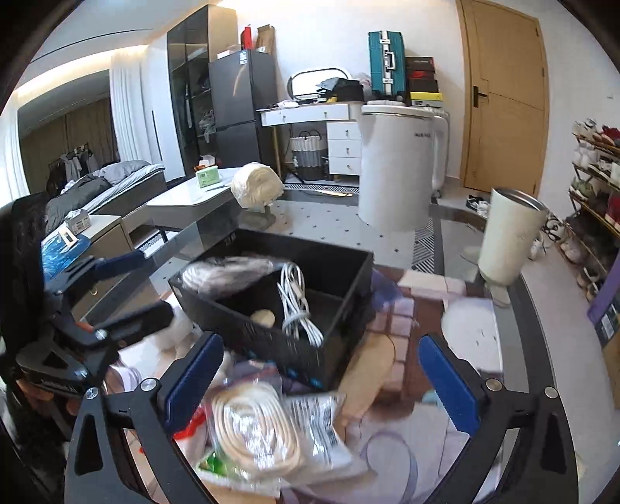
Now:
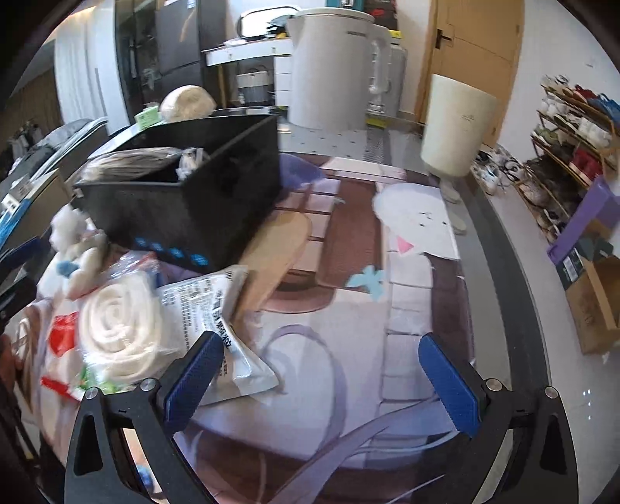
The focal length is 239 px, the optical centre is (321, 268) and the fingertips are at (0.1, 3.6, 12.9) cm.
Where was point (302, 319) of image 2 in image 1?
[390, 426]
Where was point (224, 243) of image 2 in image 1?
[331, 368]
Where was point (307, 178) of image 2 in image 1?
[388, 297]
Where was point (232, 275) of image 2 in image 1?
[337, 399]
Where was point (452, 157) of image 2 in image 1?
[506, 270]
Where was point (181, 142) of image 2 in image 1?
[271, 248]
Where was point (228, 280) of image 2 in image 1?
[335, 402]
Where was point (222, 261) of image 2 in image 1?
[329, 381]
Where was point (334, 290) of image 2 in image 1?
[413, 404]
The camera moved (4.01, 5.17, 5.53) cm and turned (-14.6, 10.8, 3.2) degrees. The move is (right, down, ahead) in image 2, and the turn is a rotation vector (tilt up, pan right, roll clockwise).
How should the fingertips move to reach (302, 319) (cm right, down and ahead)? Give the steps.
Same point in image 1: (390, 426)
Lens distortion: too large to triangulate
Depth ≈ 13.5 cm
Right of the camera = (x − centre x) × depth ÷ focal length = (302 − 321) × 13.5 ÷ 239 = -1.1 cm
Down from the camera = (y − centre y) × depth ÷ focal length = (319 − 268) × 13.5 ÷ 239 = 2.9 cm
From the fingertips = (right, down, depth) − fingertips = (-1.1, 2.9, 13.5) − (0.1, 3.6, 12.9) = (-1.2, -0.7, 0.6) cm
Would closing now pinch that exact spot? maybe
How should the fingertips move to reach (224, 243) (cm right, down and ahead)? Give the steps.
Same point in image 1: (331, 368)
Lens distortion: too large to triangulate
Depth ≈ 14.4 cm
Right of the camera ≈ -6.2 cm
Down from the camera ≈ -1.6 cm
From the fingertips = (right, down, depth) − fingertips = (-6.2, -1.6, 14.4) − (0.1, 3.6, 12.9) = (-6.3, -5.2, 1.5) cm
Would closing now pinch that exact spot? no
